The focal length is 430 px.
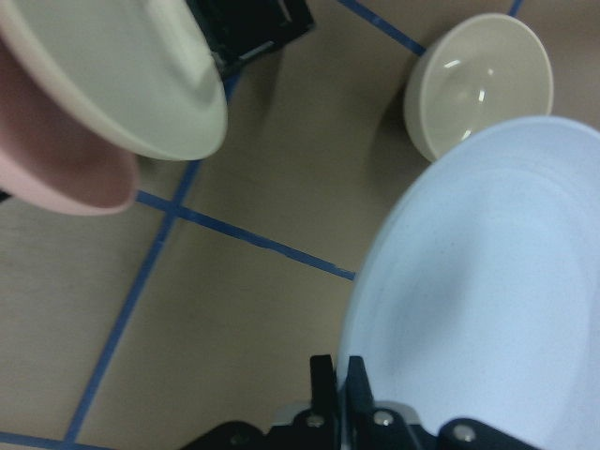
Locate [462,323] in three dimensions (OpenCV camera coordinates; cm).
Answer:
(7.8, 4.7, 21.1)

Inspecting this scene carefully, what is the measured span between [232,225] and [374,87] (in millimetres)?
196

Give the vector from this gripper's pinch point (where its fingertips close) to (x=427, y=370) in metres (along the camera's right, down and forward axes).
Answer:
(0.047, 0.011, 0.047)

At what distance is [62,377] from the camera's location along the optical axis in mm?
386

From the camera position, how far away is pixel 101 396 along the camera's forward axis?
40.2cm

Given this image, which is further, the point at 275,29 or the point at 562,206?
the point at 275,29

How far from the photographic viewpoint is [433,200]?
19.4 cm

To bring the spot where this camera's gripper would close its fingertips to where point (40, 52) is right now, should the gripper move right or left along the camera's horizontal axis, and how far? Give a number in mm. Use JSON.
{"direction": "left", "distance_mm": 127}

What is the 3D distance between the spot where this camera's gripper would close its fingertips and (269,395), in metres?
0.331

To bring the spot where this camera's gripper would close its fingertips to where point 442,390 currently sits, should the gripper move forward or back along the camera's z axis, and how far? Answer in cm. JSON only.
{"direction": "forward", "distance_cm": 5.1}

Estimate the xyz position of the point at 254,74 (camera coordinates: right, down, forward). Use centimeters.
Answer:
(-4.3, -13.7, 39.0)

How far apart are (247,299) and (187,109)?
19.5 cm

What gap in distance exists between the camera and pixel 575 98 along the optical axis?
52.6 centimetres

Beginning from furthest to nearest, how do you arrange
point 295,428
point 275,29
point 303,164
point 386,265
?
point 303,164, point 275,29, point 386,265, point 295,428

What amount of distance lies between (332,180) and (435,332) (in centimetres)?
25.3

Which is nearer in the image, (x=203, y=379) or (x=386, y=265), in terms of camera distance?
(x=386, y=265)

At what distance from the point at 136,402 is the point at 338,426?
356mm

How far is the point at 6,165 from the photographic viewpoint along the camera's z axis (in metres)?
0.188

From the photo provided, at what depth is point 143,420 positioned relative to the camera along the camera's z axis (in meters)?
0.421

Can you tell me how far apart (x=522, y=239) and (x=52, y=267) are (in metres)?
0.354

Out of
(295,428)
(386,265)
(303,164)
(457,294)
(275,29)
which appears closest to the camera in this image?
(295,428)

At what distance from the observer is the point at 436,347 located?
0.208 meters

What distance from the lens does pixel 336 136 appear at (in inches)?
16.92

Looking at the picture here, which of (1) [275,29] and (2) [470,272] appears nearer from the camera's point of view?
(2) [470,272]

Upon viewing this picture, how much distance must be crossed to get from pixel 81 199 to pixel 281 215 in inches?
8.48

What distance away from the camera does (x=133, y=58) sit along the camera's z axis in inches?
11.85

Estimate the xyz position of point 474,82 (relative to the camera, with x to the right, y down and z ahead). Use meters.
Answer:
(0.178, -0.150, 0.449)
